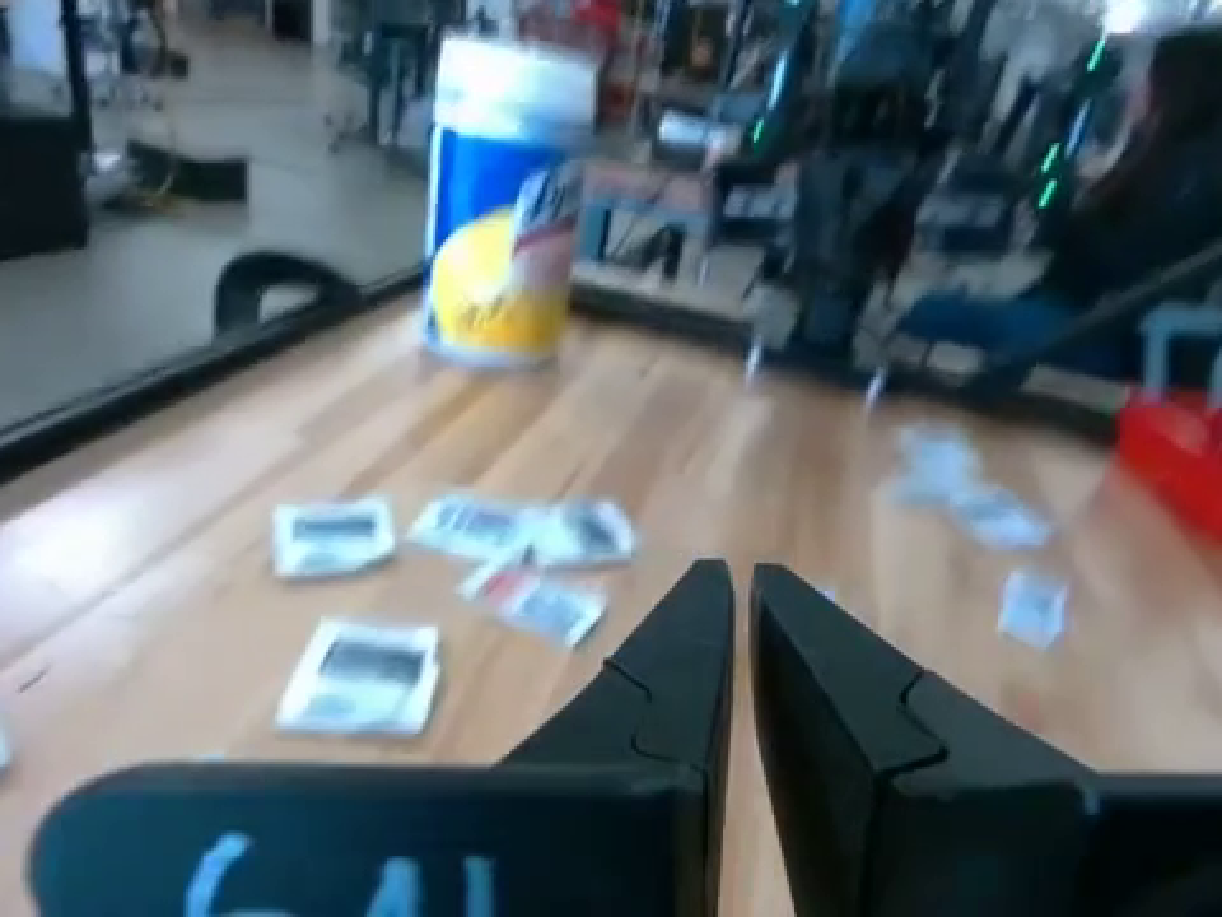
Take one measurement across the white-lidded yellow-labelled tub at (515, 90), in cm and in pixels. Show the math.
Real size ≈ 10.1 cm
Opposite edges: (431, 197), (578, 210)
Size in the image = √((578 − 431)² + (210 − 197)²) = 148 px
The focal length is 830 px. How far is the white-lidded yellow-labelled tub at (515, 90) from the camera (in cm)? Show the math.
Depth = focal length × real size ÷ size in the image = 830 × 10.1 ÷ 148 = 56.6 cm
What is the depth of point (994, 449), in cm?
64.9
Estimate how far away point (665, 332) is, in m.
0.77
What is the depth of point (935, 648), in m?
0.39
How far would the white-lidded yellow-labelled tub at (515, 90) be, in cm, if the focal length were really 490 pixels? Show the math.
Depth = focal length × real size ÷ size in the image = 490 × 10.1 ÷ 148 = 33.4 cm
